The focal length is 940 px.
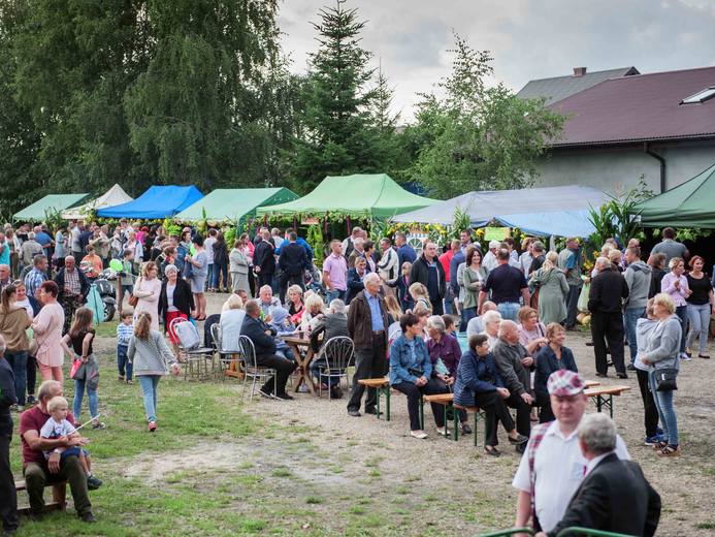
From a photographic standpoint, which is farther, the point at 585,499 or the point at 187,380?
the point at 187,380

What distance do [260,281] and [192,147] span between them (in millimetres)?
18810

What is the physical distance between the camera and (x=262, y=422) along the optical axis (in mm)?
10917

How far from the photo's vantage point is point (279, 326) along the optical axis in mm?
13471

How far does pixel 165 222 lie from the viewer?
3128cm

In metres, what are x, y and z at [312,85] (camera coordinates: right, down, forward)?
(-1.90, -7.65, 39.18)

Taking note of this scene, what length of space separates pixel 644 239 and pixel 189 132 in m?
22.5

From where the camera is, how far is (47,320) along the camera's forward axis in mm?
10725

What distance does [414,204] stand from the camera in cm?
2580

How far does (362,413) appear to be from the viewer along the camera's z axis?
37.8ft

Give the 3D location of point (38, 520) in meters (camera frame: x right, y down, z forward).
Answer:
(-2.50, 1.98, 7.35)

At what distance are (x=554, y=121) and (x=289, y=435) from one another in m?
19.9

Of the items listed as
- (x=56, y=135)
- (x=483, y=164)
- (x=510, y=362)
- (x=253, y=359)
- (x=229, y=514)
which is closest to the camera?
(x=229, y=514)

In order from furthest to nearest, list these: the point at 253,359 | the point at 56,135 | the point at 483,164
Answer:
the point at 56,135, the point at 483,164, the point at 253,359

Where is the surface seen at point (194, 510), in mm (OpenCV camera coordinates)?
(-1321, 1961, 7595)

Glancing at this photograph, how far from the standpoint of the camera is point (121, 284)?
66.8 ft

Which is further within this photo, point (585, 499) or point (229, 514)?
point (229, 514)

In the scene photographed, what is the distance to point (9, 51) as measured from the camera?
47694mm

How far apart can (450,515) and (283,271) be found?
473 inches

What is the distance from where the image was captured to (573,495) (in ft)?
14.3

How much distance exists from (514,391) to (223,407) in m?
4.00

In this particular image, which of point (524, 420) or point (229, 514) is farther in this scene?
point (524, 420)

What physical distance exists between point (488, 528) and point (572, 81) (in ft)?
175
